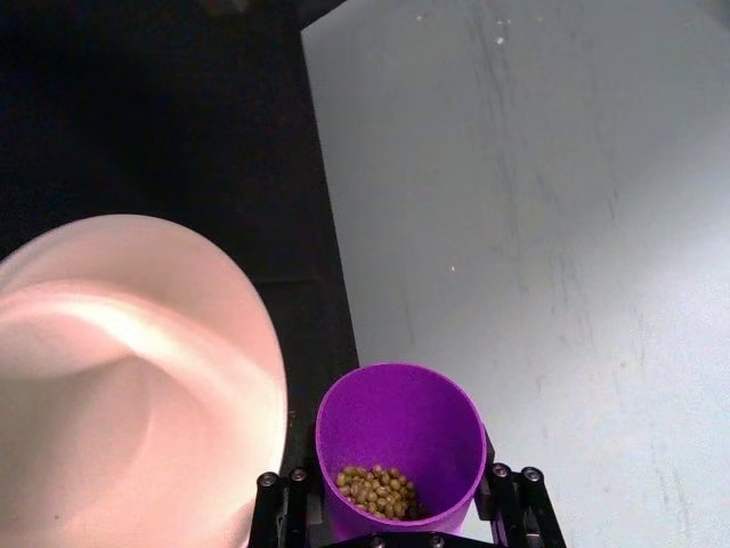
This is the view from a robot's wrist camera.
<question>Along the viewing direction, how far away is the point at 102,135?</question>
<answer>9.6 in</answer>
<question>How much distance separates the camera from the bowl near 124,377?</question>
<answer>8.3 in</answer>
<question>Can you tell how far the cup near 398,435 is from the camera?</question>
<answer>6.7 in</answer>
